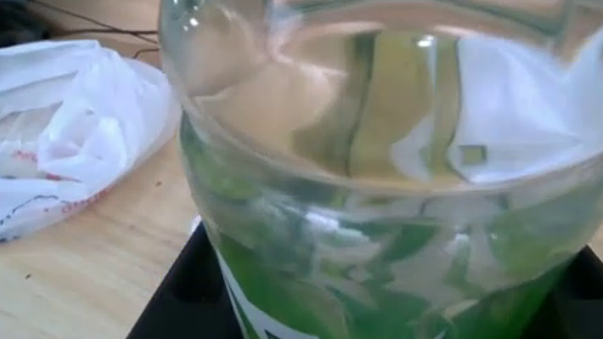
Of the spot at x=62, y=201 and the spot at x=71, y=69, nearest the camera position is the spot at x=62, y=201.
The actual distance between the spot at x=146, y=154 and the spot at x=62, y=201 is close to 91 mm.
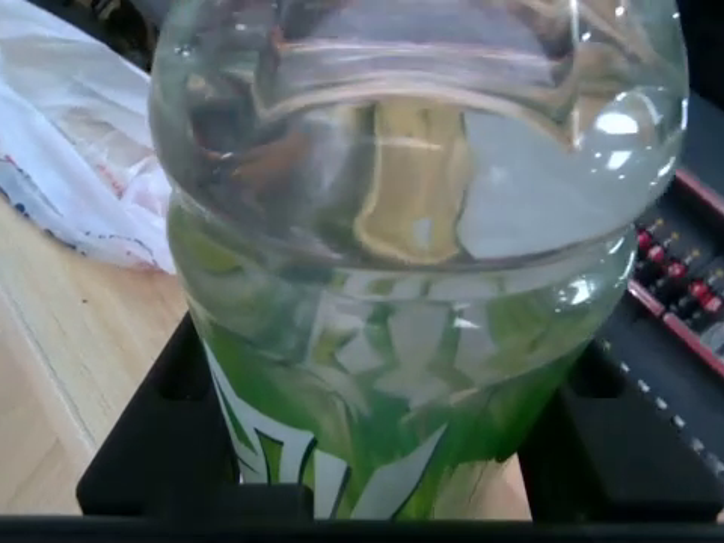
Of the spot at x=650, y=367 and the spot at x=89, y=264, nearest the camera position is the spot at x=89, y=264.
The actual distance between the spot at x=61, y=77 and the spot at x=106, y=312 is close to 316 mm.
